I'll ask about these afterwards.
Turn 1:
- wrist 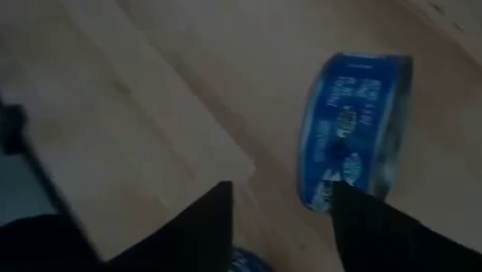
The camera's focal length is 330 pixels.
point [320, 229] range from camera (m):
0.220
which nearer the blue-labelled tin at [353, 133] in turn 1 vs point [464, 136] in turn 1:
blue-labelled tin at [353, 133] in turn 1
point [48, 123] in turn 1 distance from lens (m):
0.363
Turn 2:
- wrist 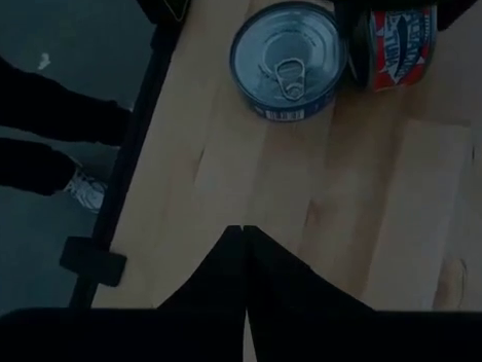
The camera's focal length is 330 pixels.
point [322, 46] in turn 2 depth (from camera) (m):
0.246
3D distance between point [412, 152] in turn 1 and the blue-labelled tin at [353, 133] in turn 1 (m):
0.089
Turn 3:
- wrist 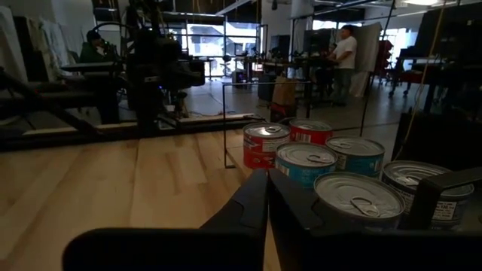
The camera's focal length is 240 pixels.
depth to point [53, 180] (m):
0.471
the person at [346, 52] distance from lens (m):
4.267
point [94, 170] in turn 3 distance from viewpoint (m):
0.515
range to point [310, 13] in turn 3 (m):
4.844
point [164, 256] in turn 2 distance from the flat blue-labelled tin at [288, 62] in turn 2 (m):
0.176
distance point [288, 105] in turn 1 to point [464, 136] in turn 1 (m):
0.106
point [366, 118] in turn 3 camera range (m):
4.220
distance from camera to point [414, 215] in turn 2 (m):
0.242
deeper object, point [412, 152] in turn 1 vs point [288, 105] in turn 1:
point [288, 105] in turn 1
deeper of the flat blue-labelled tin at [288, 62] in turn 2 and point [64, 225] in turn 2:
point [64, 225] in turn 2
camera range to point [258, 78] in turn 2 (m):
0.248
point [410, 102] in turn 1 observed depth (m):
0.189
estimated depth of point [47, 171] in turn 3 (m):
0.509
